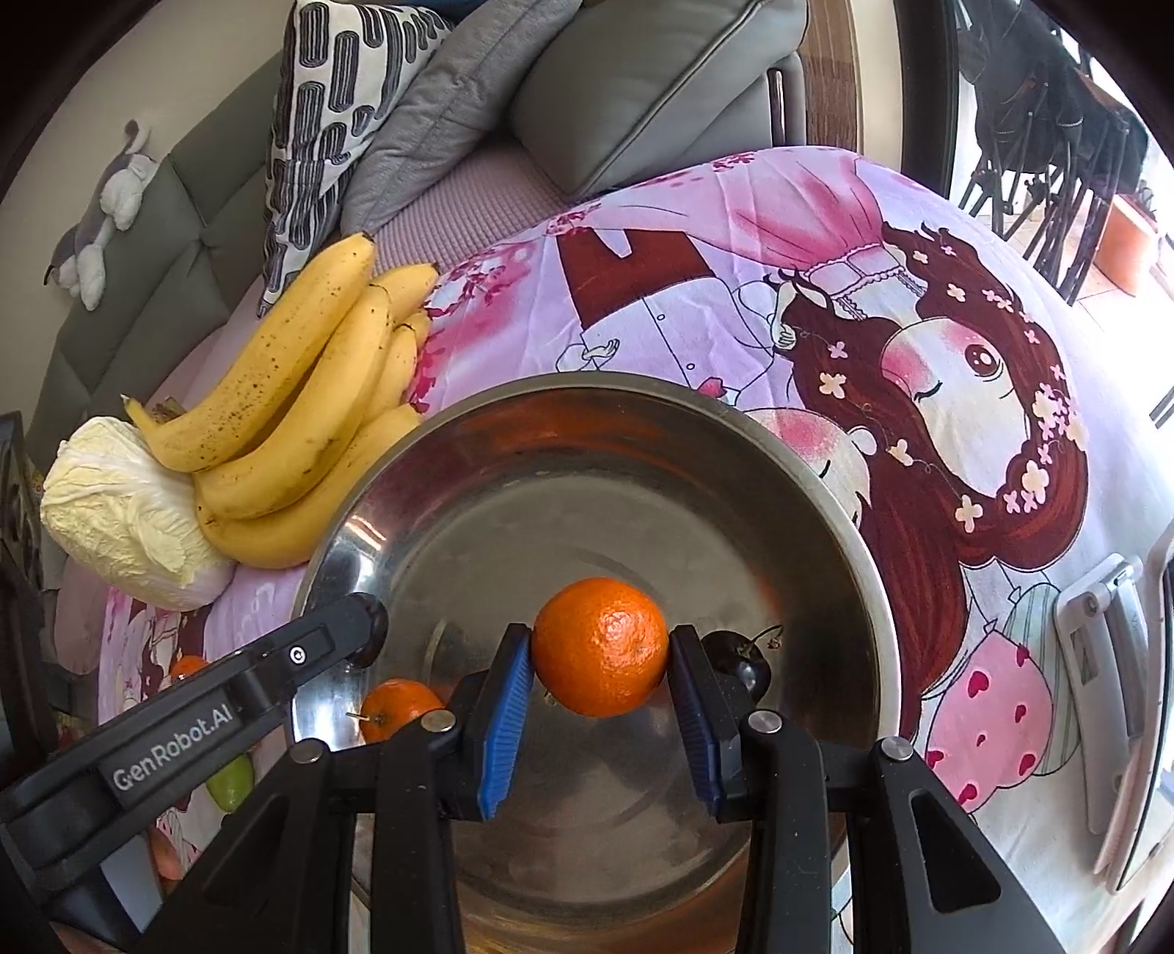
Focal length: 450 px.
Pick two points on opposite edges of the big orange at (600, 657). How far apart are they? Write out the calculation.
Physical size: about 3.7 cm
Edges: (600, 577), (600, 718)
Size in pixels = 718 - 577 = 141 px
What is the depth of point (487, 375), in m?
0.235
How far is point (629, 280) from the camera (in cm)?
23.3
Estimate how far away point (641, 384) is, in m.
0.158
